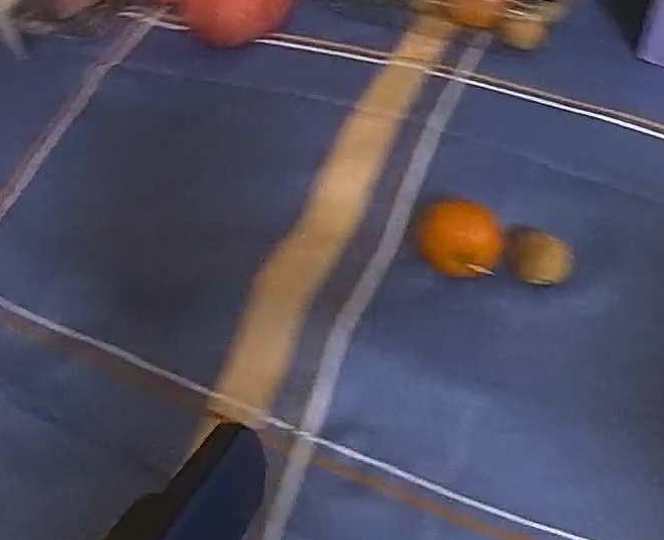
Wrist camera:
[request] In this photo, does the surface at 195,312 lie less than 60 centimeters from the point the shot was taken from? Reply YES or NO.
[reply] YES.
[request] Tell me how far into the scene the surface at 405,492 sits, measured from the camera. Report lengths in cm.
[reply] 23.6 centimeters.
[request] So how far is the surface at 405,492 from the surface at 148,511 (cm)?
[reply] 16.7 centimeters.
